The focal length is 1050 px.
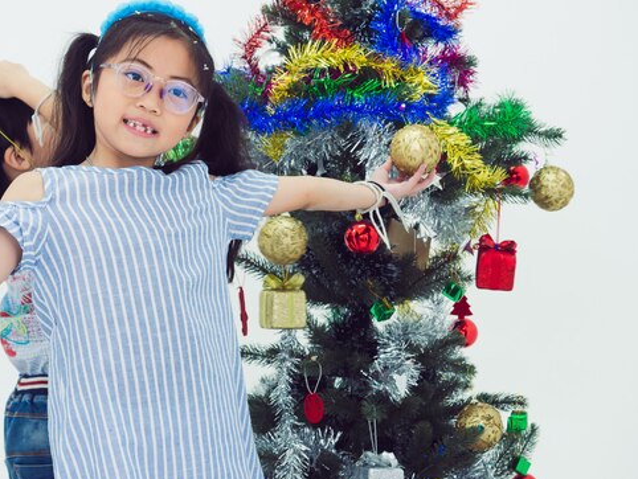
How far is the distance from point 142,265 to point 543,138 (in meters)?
0.68

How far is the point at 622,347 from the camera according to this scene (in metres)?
2.24

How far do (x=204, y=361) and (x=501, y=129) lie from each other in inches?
23.0

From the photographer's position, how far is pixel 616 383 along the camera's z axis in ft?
7.36

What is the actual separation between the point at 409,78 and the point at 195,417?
0.59m

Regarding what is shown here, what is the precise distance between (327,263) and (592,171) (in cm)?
97

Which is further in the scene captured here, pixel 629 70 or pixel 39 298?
pixel 629 70

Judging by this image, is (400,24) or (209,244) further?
(400,24)

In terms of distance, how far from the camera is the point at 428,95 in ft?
4.64

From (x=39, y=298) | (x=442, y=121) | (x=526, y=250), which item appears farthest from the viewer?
(x=526, y=250)

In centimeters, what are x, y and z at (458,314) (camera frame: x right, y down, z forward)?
(21, 11, 158)

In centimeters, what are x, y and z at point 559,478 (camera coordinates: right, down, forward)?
(51, 50, 224)

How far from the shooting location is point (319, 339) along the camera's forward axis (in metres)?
1.50

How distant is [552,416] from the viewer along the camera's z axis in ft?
7.35

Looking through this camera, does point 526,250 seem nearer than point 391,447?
No

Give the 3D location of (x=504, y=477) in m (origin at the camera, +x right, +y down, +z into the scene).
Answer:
(0.27, 0.35, 1.56)

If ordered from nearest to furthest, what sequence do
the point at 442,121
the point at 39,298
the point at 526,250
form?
the point at 39,298, the point at 442,121, the point at 526,250

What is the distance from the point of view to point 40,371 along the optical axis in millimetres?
1197

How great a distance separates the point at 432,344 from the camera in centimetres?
154

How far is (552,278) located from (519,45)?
1.61 ft

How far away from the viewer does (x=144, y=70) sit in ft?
3.51

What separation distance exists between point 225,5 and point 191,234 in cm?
110

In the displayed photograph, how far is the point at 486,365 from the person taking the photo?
2219 millimetres
